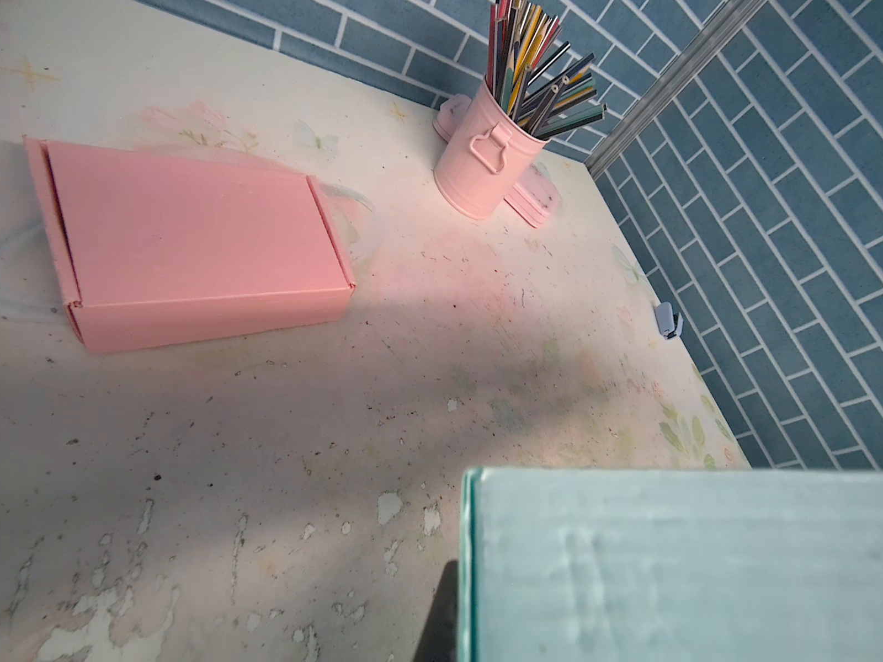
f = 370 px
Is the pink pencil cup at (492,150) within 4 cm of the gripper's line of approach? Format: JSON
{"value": false}
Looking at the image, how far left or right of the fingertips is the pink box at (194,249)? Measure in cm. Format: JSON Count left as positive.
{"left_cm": 16.6}
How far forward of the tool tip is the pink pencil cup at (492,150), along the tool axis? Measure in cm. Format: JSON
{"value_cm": 39.8}
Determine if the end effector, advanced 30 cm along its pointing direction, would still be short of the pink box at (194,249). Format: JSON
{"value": false}
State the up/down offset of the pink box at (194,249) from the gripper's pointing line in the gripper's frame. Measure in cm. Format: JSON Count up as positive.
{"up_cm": 4.3}
